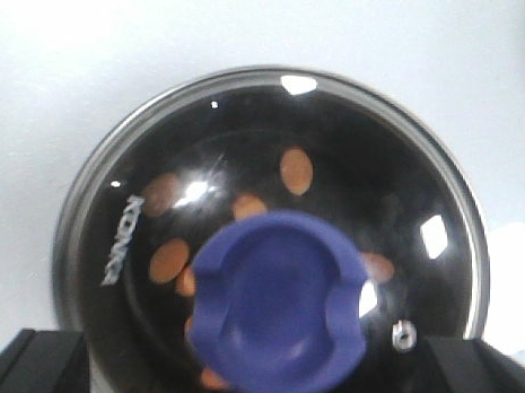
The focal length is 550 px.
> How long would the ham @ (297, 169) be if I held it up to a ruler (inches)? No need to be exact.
1 inch.
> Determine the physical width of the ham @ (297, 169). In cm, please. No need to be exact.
2 centimetres.
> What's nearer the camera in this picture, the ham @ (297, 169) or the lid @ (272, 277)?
The lid.
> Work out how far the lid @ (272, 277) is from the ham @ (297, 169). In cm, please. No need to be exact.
13 centimetres.
